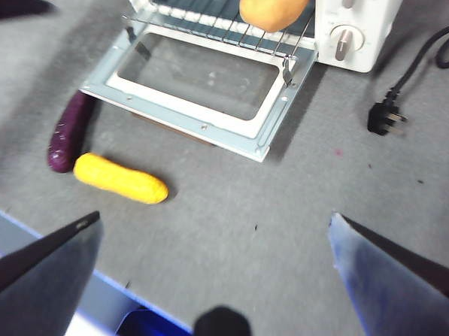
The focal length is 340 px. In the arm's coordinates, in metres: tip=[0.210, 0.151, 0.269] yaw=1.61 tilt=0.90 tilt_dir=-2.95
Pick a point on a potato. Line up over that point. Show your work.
Potato: at (274, 1)
Going straight down, the gripper lands at: (260, 299)
Error right in the image: about 0.039 m
Error up in the image: about 0.267 m
Image right, in the arm's axes = (cos(yaw), sin(yaw)) = (cos(1.61), sin(1.61)) = (-0.039, 0.999)
Image up, in the arm's axes = (-sin(yaw), cos(yaw)) = (-0.999, -0.039)
Move = error right * image right + error up * image up = 0.039 * (-0.039, 0.999) + 0.267 * (-0.999, -0.039) = (-0.268, 0.029) m
Goal = tip + move = (0.210, 0.151) + (-0.268, 0.029) = (-0.058, 0.180) m
Length of the move = sqrt((-0.268)^2 + 0.029^2) = 0.270 m
Lined up before moving (within 0.02 m)? 0.270 >= 0.02, so no
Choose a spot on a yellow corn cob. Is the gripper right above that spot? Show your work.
Yellow corn cob: at (95, 171)
Going straight down, the gripper lands at: (260, 299)
Error right in the image: about -0.198 m
Error up in the image: about 0.150 m
Image right, in the arm's axes = (cos(yaw), sin(yaw)) = (cos(1.61), sin(1.61)) = (-0.039, 0.999)
Image up, in the arm's axes = (-sin(yaw), cos(yaw)) = (-0.999, -0.039)
Move = error right * image right + error up * image up = -0.198 * (-0.039, 0.999) + 0.150 * (-0.999, -0.039) = (-0.142, -0.204) m
Goal = tip + move = (0.210, 0.151) + (-0.142, -0.204) = (0.068, -0.053) m
Length of the move = sqrt((-0.142)^2 + (-0.204)^2) = 0.249 m
Lined up (within 0.02 m)? 0.249 >= 0.02, so no
